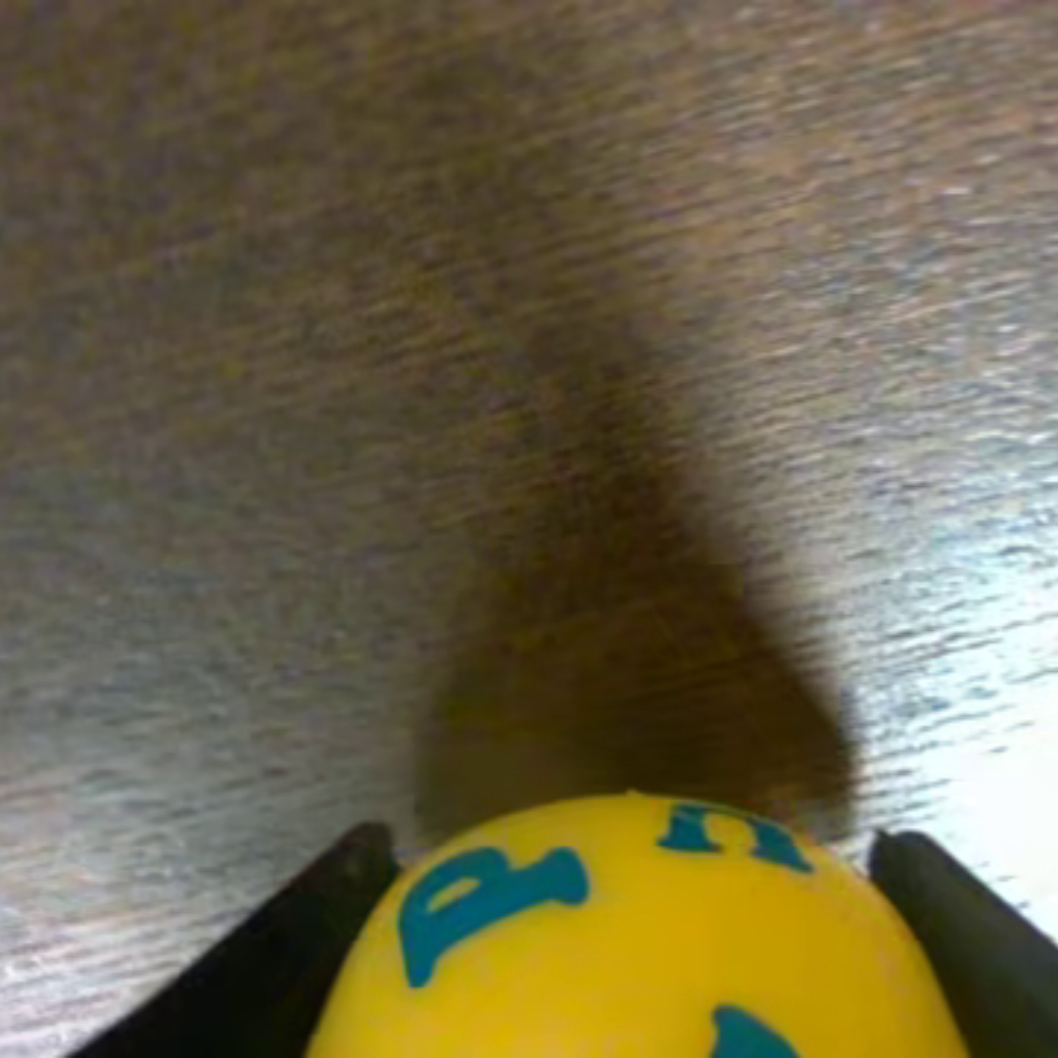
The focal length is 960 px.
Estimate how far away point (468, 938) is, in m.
0.07
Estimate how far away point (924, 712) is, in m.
0.10
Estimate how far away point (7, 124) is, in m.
0.08
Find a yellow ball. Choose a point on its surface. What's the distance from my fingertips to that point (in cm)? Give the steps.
Where the fingertips would meet: pixel (639, 875), depth ~ 9.5 cm
Yellow ball: pixel (627, 924), depth ~ 7.0 cm
Forward = object depth - fingertip depth = 7.0 - 9.5 = -2.5 cm
Right of the fingertips ~ -0.1 cm
Down from the fingertips ~ -0.6 cm
Distance = sqrt(forward**2 + right**2 + down**2) = sqrt((-2.5)**2 + (-0.1)**2 + (-0.6)**2) = 2.6 cm
